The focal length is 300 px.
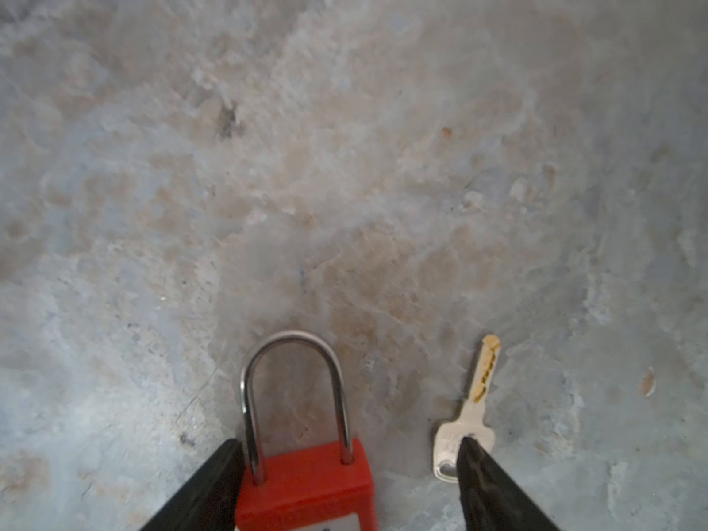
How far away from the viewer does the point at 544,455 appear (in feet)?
0.38

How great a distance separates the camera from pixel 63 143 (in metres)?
0.08

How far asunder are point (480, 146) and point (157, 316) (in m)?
0.11

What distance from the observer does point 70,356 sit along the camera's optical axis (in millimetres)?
82

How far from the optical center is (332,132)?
3.58 inches

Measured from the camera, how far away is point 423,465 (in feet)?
0.35

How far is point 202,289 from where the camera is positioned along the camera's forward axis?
0.288 feet

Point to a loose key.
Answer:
(467, 423)

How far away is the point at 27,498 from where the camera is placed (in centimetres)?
8.3

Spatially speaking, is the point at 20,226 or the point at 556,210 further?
the point at 556,210

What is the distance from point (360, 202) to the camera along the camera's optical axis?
3.71 inches

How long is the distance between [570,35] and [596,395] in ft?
0.39

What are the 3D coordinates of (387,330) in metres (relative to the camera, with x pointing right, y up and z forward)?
(0.011, -0.021, 0.099)

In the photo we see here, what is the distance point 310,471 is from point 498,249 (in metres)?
0.09

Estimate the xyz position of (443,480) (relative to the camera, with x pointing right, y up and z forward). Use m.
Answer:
(0.033, -0.075, 0.108)

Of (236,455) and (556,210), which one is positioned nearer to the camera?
(236,455)

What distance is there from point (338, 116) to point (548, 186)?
74 millimetres
